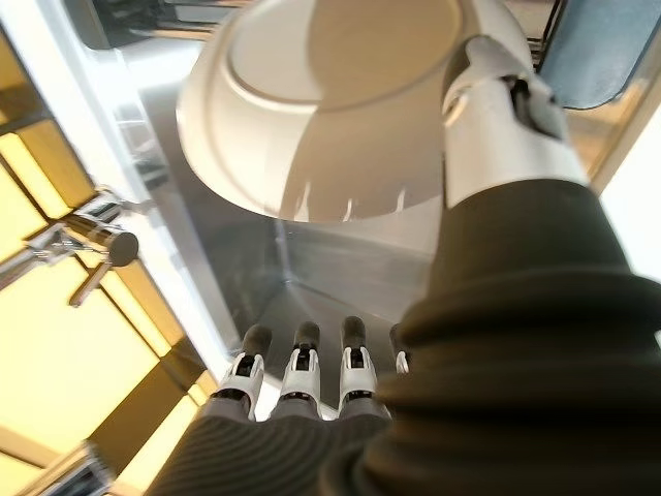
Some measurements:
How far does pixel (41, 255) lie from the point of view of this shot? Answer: About 0.332 m
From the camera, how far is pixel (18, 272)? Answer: About 0.318 m
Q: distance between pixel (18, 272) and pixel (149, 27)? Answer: About 0.271 m
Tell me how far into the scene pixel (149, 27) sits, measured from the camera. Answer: About 0.290 m
